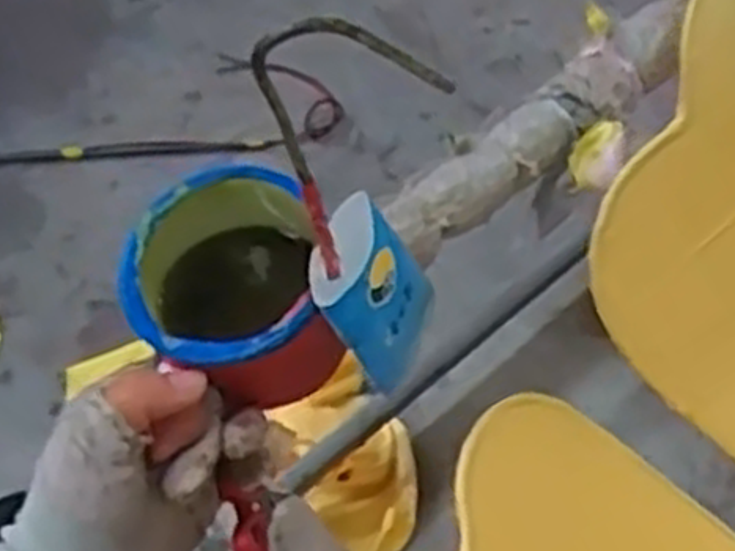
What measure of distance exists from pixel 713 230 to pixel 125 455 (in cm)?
27.4

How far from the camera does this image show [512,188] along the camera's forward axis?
81.1 cm

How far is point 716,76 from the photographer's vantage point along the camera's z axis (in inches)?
19.50

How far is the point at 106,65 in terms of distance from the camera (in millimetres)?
1249

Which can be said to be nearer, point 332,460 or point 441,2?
point 332,460

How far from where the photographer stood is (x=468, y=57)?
1.317 m

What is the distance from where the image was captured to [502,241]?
890 mm

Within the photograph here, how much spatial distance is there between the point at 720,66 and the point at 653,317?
0.374ft

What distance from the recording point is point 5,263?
44.07 inches

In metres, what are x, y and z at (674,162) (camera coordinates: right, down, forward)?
(0.133, -0.048, 0.495)

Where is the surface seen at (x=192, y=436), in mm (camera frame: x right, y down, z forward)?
(-69, 64, 465)

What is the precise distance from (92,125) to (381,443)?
47.8cm

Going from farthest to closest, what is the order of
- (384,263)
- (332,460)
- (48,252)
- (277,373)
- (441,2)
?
(441,2)
(48,252)
(332,460)
(277,373)
(384,263)

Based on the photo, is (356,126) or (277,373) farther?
(356,126)

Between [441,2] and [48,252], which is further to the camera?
[441,2]

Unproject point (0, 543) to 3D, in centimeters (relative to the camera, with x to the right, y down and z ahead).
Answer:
(-14.0, 10.3, 45.2)

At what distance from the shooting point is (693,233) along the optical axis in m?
0.514

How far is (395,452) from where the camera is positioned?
1025 millimetres

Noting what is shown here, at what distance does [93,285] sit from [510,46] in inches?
21.77

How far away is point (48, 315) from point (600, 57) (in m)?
0.575

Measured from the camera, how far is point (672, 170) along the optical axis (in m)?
0.496

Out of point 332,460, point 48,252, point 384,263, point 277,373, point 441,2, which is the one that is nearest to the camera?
point 384,263

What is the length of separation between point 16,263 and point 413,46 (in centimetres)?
49.6
